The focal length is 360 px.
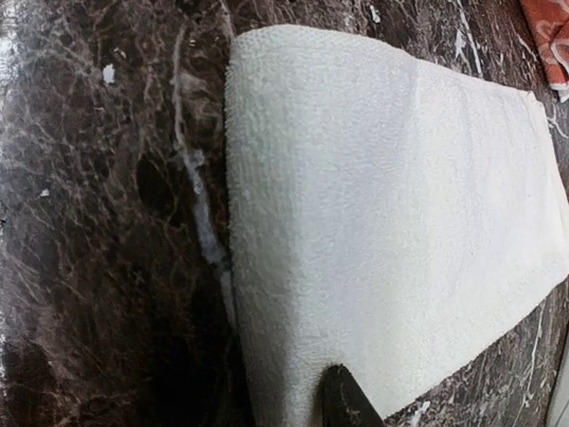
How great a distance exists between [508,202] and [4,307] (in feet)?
0.657

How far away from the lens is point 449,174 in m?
0.128

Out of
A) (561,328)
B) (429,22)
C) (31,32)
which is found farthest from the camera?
(561,328)

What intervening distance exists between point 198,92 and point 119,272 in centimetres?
5.2

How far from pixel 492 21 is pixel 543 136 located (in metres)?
0.082

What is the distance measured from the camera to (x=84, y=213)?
0.079 meters

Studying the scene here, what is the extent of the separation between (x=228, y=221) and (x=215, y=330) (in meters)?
0.031

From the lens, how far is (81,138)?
0.255 feet

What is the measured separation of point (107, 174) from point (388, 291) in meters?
0.086

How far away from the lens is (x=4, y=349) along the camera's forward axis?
6.7 cm

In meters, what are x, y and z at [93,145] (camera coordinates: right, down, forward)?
(-0.047, -0.016, 0.080)

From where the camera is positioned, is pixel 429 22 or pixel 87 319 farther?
pixel 429 22

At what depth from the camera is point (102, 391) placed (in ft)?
0.263

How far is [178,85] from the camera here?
0.090 metres

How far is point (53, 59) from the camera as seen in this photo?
2.85 inches

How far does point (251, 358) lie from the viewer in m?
0.091

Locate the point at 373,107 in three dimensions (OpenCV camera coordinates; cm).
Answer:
(2.5, -3.0, 9.7)

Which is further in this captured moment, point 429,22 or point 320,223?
point 429,22

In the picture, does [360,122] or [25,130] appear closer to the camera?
[25,130]

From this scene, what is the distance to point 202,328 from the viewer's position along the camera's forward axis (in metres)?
0.095

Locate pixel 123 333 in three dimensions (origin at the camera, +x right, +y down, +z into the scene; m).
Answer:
(-0.041, 0.031, 0.084)

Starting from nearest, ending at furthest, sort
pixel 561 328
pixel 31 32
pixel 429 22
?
pixel 31 32 → pixel 429 22 → pixel 561 328

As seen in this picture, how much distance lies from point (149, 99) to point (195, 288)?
52 mm
